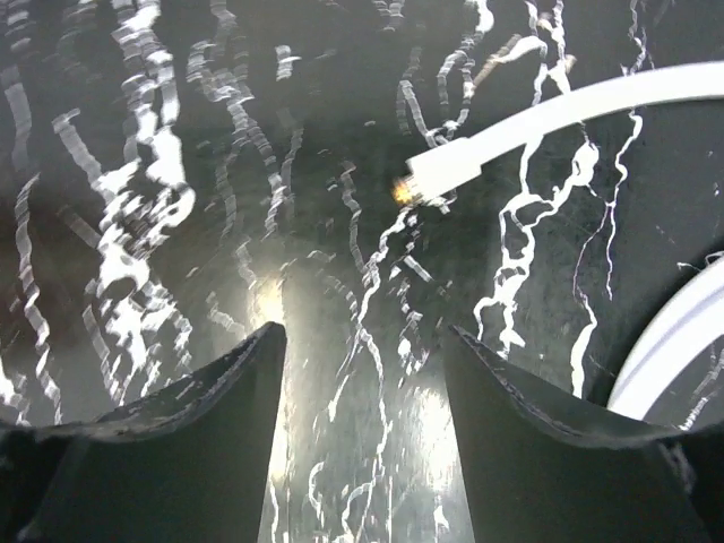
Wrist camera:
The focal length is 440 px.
[request] How far into the scene is the white hose near x=566, y=113, counting from the camera?
[A] 215 millimeters [B] 448 millimeters
[reply] [A]
[request] Depth estimate for pixel x=70, y=101, please.
[A] 26 millimeters [B] 246 millimeters [C] 55 millimeters [D] 116 millimeters
[reply] [B]
[request] Estimate, in the real 3D scene, the distance from pixel x=407, y=18 to the white hose near x=566, y=113.
[A] 55 millimeters [B] 33 millimeters [C] 91 millimeters
[reply] [C]
